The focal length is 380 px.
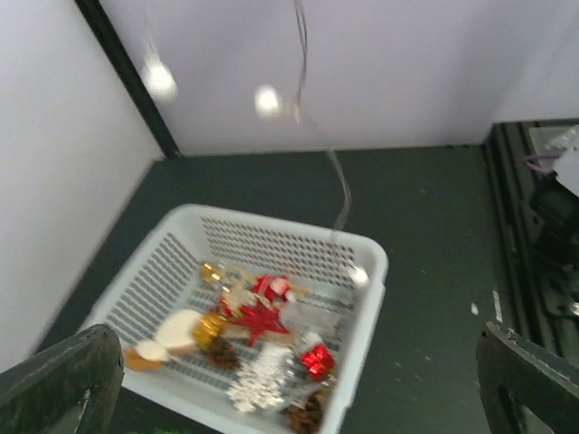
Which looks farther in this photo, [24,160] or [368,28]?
[368,28]

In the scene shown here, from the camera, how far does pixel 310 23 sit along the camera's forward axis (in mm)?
662

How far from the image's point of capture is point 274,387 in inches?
18.35

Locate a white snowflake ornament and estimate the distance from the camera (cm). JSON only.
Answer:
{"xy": [258, 383], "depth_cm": 48.1}

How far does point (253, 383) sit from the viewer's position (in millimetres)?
484

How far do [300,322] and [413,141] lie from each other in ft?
1.589

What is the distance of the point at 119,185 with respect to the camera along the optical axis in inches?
31.54

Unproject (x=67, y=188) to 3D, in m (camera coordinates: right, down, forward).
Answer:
(-0.391, -0.050, 0.675)

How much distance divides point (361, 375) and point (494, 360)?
1.435ft

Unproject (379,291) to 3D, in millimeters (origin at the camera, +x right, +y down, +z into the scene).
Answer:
(104, 87, 439)

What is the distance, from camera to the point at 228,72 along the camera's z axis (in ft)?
2.523

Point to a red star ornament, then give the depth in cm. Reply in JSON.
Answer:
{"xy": [260, 319], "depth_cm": 53.9}

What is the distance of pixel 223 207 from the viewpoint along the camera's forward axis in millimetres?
747

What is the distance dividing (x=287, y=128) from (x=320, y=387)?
0.567 meters

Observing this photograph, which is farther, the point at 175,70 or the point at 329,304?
the point at 175,70

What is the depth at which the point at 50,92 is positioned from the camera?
0.638 metres

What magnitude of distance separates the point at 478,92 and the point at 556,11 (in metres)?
0.162

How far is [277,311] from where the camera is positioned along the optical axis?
54.8 cm

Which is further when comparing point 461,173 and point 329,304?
point 461,173
